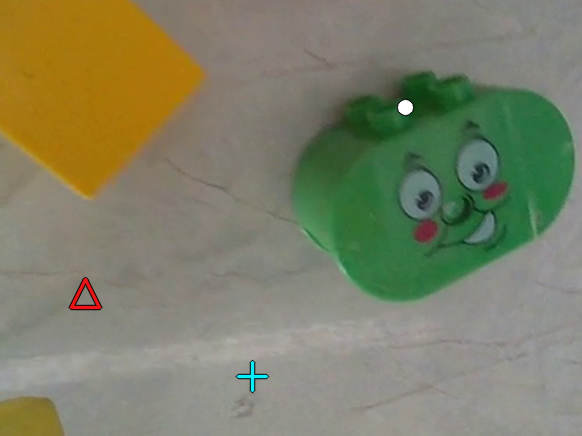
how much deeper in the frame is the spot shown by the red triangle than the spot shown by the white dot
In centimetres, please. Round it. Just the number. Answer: 2
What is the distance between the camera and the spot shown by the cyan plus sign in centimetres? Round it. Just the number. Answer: 17
